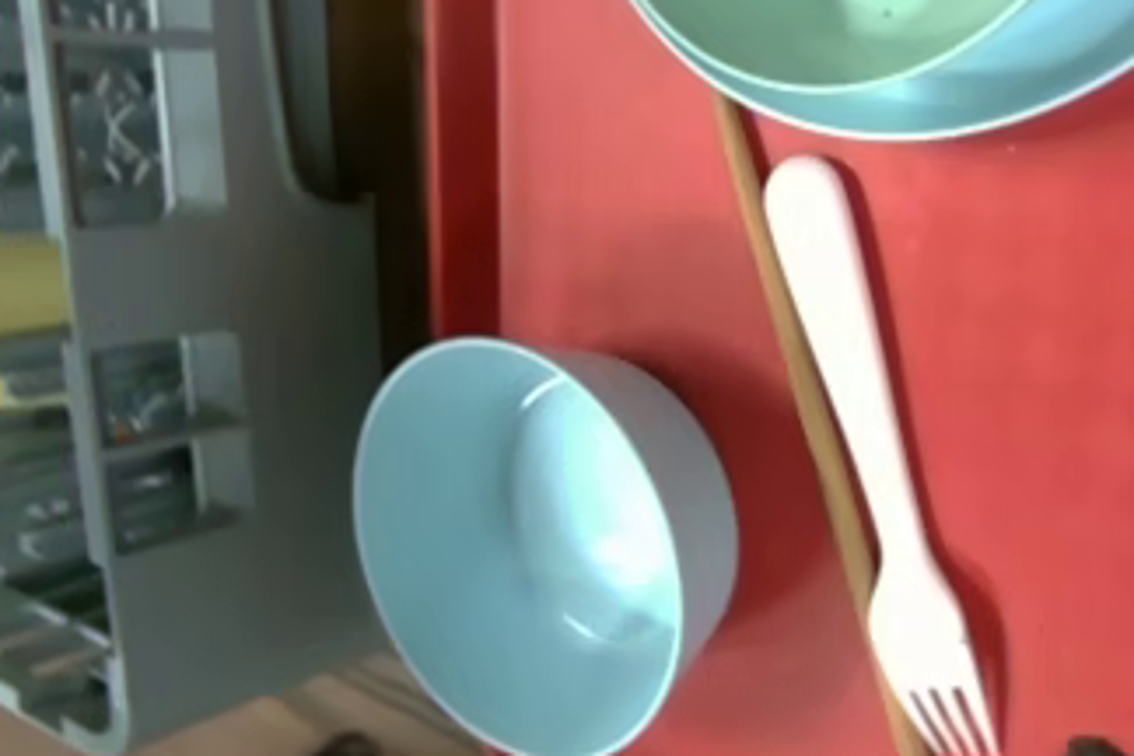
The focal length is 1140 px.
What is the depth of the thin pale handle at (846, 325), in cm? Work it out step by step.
Physical size ≈ 10.1 cm
Edges: (791, 159), (920, 548)
Size in the image = sqrt((920 - 791)^2 + (548 - 159)^2) = 410 px
Depth = focal length * physical size / size in the image = 1140 * 10.1 / 410 = 28.1 cm
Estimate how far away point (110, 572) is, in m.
0.326
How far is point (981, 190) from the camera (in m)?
0.261
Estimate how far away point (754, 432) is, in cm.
30.9
